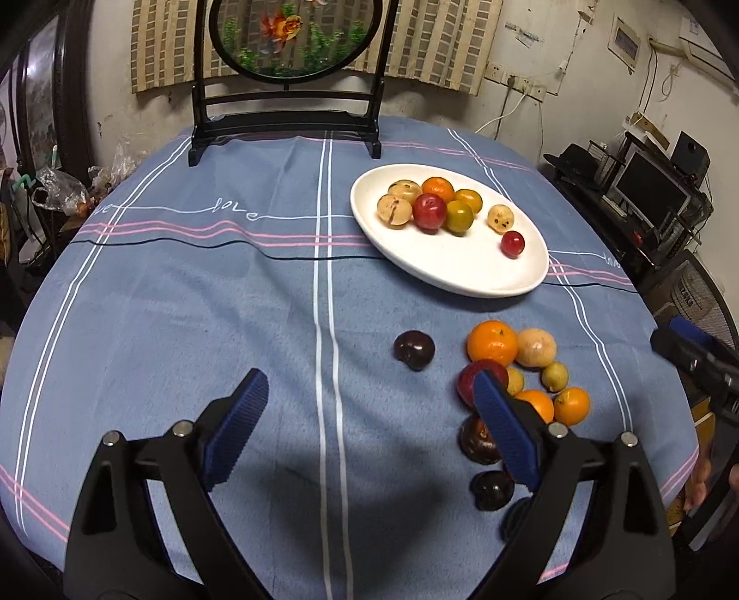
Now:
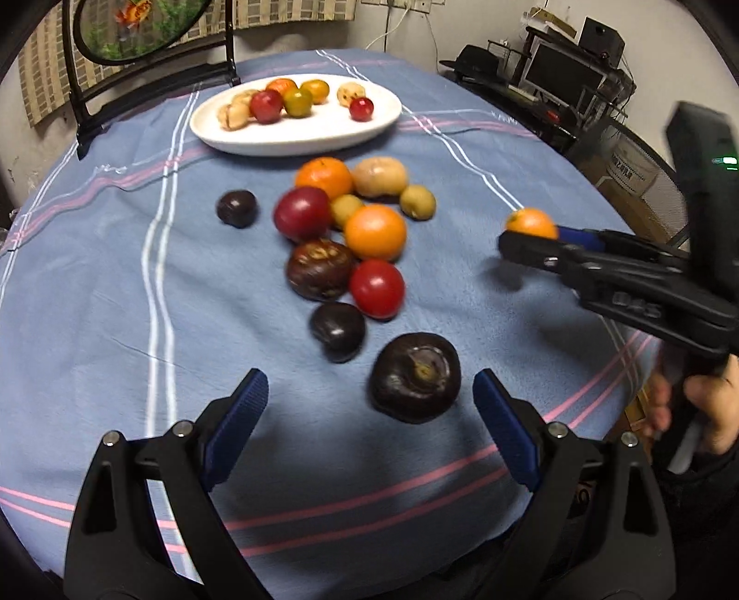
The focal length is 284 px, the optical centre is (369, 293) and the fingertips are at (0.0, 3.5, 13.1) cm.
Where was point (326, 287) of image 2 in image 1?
[494, 458]
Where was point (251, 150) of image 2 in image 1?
[418, 272]
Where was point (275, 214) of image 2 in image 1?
[460, 379]
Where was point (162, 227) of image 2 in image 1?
[330, 344]
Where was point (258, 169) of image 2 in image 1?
[423, 295]
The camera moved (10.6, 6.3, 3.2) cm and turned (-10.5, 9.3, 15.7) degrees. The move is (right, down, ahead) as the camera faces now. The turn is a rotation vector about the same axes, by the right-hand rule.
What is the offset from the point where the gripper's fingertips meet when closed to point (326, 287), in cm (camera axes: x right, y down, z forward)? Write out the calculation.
In image 1: (494, 458)
Lens distortion: too large to triangulate
Depth by eye ≈ 15.6 cm
Right of the camera = (x - centre x) × depth / focal length = (326 - 369) × 15.6 / 284 = -2.4 cm
Down from the camera = (y - centre y) × depth / focal length = (287 - 293) × 15.6 / 284 = -0.3 cm
From the fingertips = (right, down, depth) - fingertips = (-2.4, -0.3, 15.6) - (0.0, 3.5, 13.1) = (-2.4, -3.8, 2.5) cm
Would closing now pinch that exact spot? no
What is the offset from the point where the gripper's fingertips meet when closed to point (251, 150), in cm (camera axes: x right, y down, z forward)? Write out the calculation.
In image 1: (418, 272)
Lens distortion: too large to triangulate
Depth by eye ≈ 21.5 cm
Right of the camera ≈ -10.5 cm
Down from the camera ≈ -12.8 cm
From the fingertips = (right, down, depth) - fingertips = (-10.5, -12.8, 21.5) - (0.0, 3.5, 13.1) = (-10.5, -16.3, 8.4) cm
Would closing now pinch that exact spot? no
